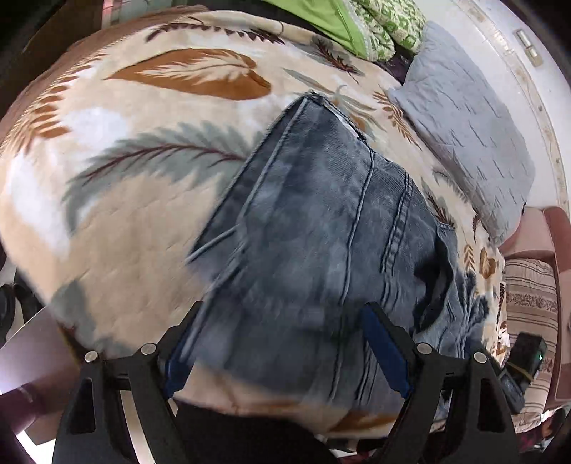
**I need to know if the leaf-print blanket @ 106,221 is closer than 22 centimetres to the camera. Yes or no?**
Yes

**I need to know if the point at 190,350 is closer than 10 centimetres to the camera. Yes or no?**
Yes

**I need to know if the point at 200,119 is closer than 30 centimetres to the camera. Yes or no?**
Yes

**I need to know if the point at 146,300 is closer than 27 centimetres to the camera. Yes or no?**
Yes

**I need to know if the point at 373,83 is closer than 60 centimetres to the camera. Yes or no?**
Yes

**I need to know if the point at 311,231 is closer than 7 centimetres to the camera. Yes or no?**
No

